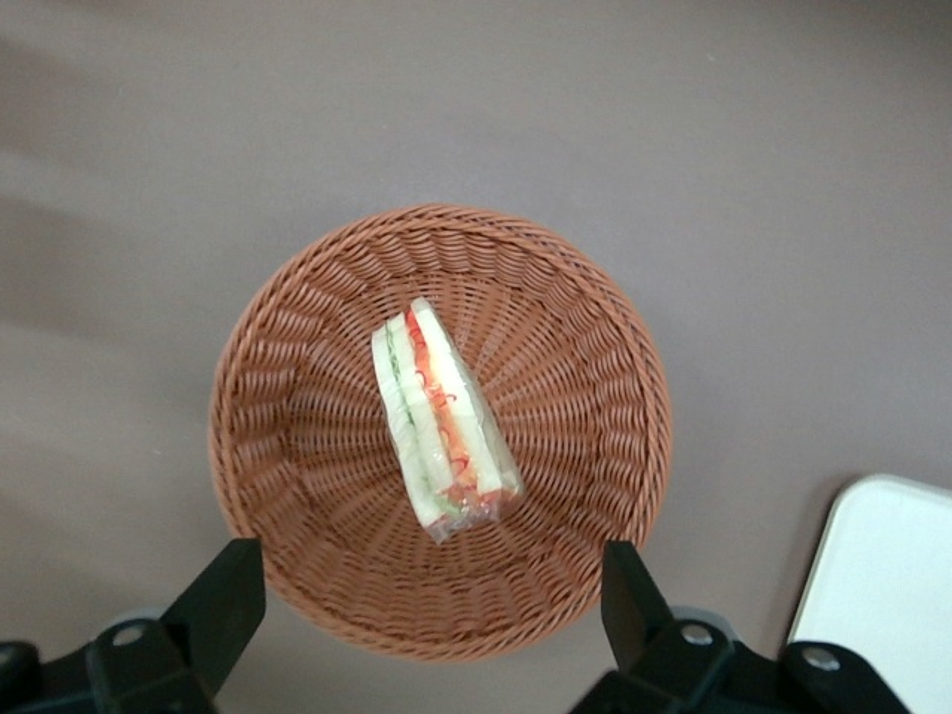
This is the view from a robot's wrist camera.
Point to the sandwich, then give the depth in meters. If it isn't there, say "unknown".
[442, 424], 0.316m

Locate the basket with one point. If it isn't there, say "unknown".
[299, 448]

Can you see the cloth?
no

